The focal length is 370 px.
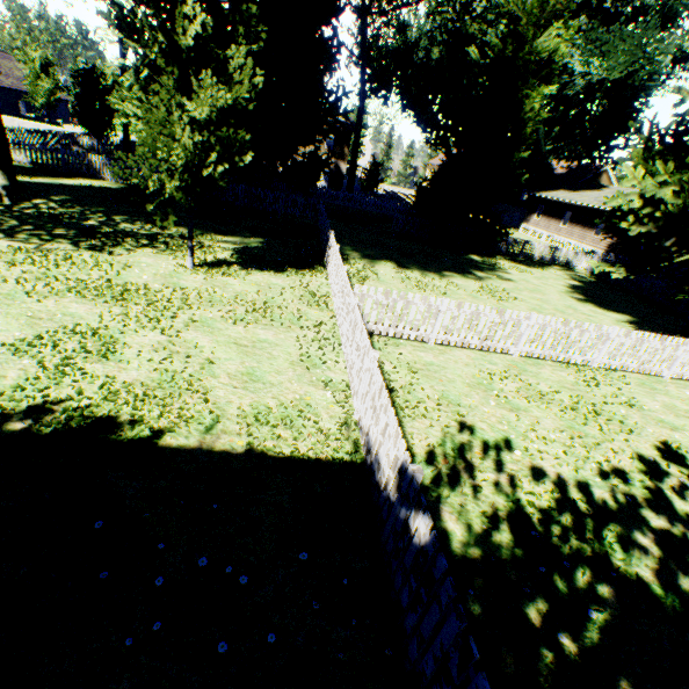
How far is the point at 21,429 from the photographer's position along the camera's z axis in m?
4.76

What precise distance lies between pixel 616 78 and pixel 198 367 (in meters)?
40.3

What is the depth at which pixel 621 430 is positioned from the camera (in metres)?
7.91

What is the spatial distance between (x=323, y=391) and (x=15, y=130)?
113 ft

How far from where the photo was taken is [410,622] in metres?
3.29

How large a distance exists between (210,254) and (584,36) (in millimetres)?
42272

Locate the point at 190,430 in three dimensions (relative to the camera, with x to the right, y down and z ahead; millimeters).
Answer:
(-2261, 1277, 5378)

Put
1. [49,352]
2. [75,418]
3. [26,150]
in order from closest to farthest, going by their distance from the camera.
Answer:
1. [75,418]
2. [49,352]
3. [26,150]

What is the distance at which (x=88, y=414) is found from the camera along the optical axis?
17.2 feet

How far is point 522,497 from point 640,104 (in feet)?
136

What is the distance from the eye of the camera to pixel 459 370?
901 cm

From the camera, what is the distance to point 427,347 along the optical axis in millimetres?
9848

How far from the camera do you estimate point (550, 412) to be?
8090 millimetres

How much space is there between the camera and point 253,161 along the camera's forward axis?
83.4 ft

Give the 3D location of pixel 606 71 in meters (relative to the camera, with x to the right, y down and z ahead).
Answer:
(21.64, -22.57, 31.82)

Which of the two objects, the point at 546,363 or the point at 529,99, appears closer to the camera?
the point at 546,363

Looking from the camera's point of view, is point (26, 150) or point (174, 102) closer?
point (174, 102)

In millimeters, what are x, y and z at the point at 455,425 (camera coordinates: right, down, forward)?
(2059, 1508, 6923)

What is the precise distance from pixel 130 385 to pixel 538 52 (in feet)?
87.4

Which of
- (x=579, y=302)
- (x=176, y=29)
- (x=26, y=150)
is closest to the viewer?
(x=176, y=29)

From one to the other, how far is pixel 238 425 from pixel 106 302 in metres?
5.08

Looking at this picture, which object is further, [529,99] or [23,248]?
[529,99]

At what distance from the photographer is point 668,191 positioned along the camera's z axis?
13246 mm
